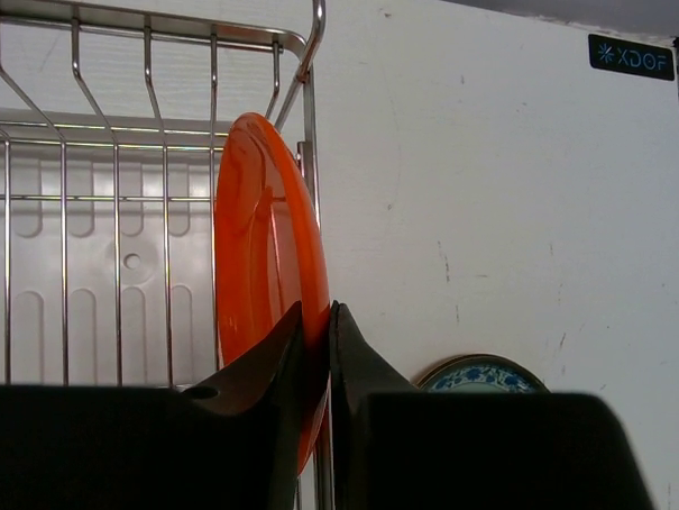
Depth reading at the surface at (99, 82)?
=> 28.8 cm
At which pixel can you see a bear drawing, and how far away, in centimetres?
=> No bear drawing in view, so I can't say.
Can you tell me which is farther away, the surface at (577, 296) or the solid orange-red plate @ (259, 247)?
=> The surface at (577, 296)
